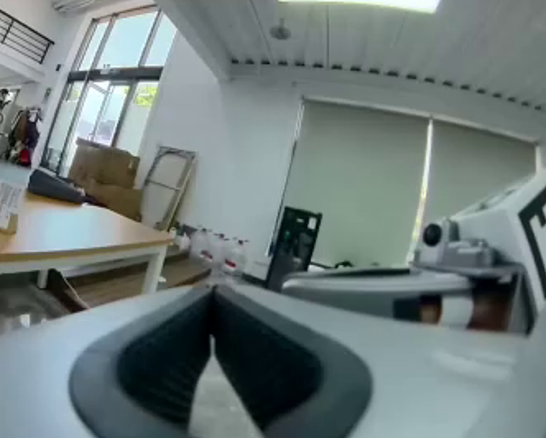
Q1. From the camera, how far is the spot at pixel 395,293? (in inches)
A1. Somewhere near 5.0 in.

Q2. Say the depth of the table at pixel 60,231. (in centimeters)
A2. The table at pixel 60,231 sits about 66.7 cm away.

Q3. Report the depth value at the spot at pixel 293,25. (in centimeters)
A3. Close to 222.7 cm.

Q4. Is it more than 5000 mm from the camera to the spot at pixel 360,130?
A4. No

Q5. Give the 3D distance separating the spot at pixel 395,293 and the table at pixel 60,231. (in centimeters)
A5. Around 94.7 cm.

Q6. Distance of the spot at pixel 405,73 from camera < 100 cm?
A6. No

